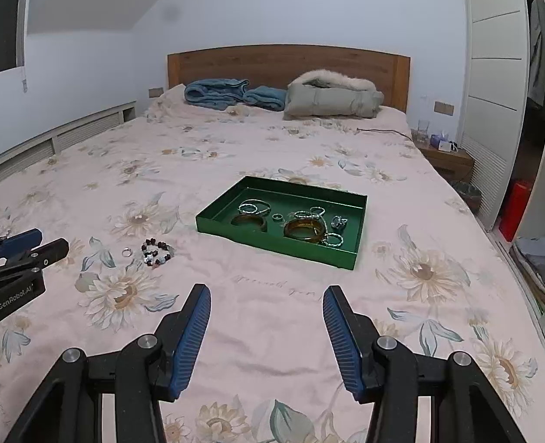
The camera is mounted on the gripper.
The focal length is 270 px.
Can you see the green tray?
Yes.

